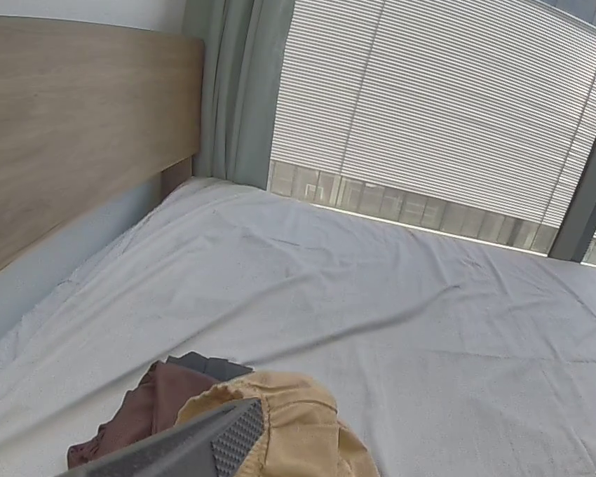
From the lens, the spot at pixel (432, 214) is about 1.4 m away.
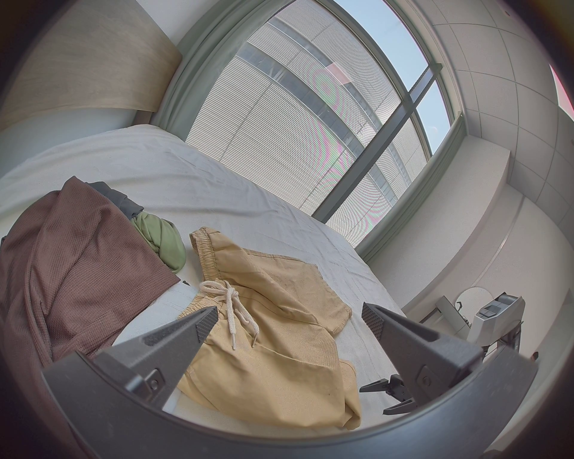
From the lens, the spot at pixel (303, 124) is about 1.1 m away.
